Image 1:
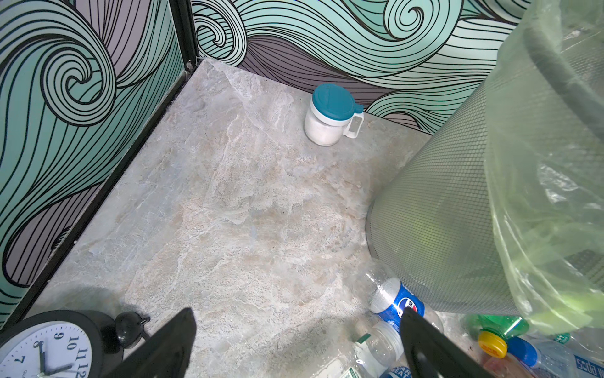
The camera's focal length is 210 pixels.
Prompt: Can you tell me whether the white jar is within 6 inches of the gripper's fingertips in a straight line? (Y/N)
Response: N.

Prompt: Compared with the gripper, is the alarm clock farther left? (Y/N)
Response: Y.

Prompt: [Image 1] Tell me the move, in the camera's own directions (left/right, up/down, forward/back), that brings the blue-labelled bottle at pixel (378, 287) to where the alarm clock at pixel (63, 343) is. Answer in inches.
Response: 13.4 inches left, then 0.9 inches down, then 2.8 inches back.

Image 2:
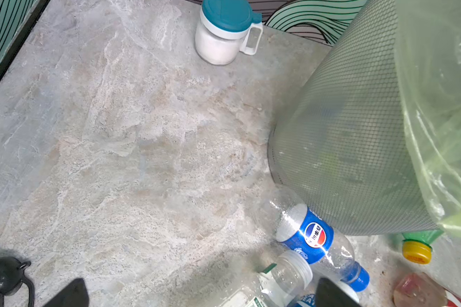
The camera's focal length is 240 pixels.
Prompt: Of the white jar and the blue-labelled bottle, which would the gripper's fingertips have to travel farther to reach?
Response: The white jar.

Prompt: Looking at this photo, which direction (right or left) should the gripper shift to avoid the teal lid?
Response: Left.

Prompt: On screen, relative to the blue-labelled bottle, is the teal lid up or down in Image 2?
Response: Up.

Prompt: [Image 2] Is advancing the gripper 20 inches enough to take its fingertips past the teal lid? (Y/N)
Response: Y.

